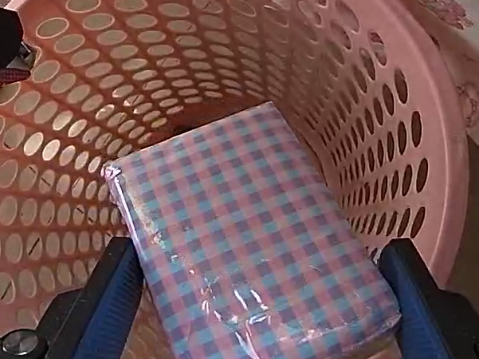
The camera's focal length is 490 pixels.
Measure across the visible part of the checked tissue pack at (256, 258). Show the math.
Physical size ≈ 4.8 cm
Edges: (153, 300), (347, 222)
Size in the image = √((347 − 153)² + (300 − 222)²) = 209 px
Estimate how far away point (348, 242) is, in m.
0.109
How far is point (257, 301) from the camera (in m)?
0.100
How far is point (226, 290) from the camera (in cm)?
10.2
